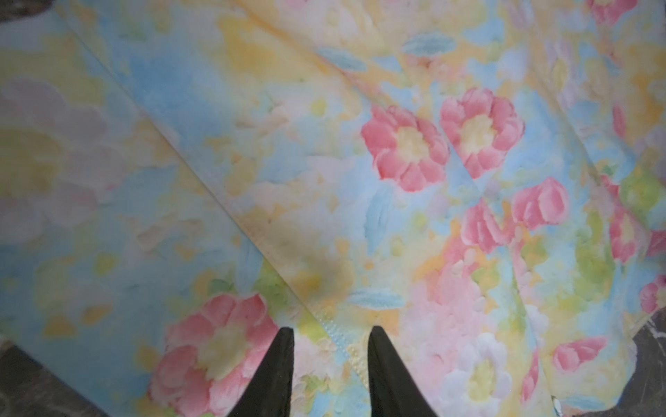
Prompt: Question for the scene: gripper goes 20 millimetres ahead in its facing direction — is the cloth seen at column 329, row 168 still beyond it?
Response: Yep.

Prompt: Where does the cloth sit laterally compared with the fingertips?
Response: Right 1 millimetre.

Prompt: What's the image-vertical offset of the cloth from the gripper's line in the wrist camera?
Response: Up 51 millimetres.

